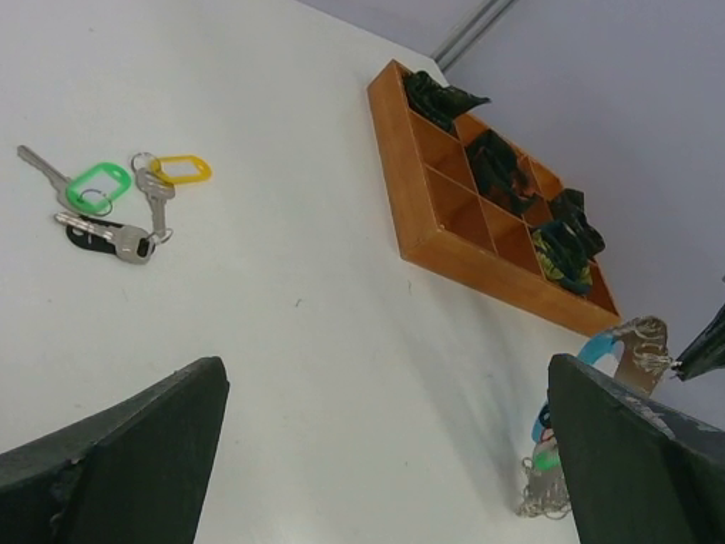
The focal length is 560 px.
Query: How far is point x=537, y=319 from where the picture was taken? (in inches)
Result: 25.2 inches
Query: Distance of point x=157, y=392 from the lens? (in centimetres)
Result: 11.6 centimetres
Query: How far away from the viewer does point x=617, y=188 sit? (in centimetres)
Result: 78.2 centimetres
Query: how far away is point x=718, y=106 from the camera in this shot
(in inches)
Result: 27.3 inches
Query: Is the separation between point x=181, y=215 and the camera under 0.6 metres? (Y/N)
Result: Y
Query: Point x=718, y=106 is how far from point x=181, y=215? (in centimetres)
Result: 68.2 centimetres
